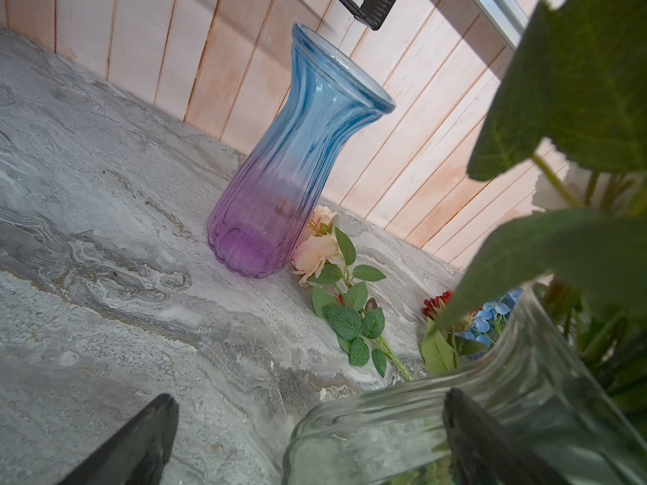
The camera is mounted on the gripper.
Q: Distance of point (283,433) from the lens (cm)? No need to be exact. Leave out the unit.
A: 23
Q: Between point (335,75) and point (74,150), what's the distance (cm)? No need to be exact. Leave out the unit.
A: 30
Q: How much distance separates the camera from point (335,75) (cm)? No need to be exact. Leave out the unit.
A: 19
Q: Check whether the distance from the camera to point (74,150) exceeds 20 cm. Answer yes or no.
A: yes
